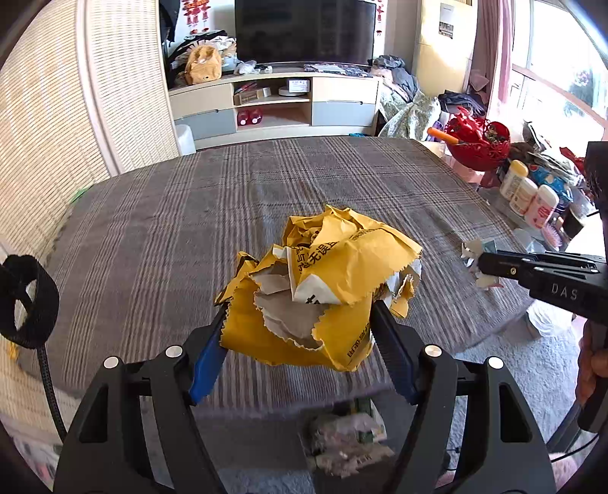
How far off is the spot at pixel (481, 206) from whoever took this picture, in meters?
0.382 m

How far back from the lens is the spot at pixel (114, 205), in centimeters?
37.6 cm

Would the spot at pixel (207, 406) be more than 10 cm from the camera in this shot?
yes

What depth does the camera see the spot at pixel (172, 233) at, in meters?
0.317 m

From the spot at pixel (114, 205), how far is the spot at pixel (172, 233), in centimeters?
22.7 cm

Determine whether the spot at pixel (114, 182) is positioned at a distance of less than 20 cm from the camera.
no

